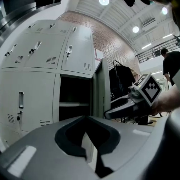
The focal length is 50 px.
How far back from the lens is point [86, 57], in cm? Close to 44.5 cm.
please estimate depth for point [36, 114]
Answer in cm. 21.7 cm, roughly.
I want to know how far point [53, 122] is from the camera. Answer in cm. Depth: 26.1 cm.
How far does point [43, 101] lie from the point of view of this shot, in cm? Roughly 25.2 cm.
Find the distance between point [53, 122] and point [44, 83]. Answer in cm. Straight line: 25.6 cm.
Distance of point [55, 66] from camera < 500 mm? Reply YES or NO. YES
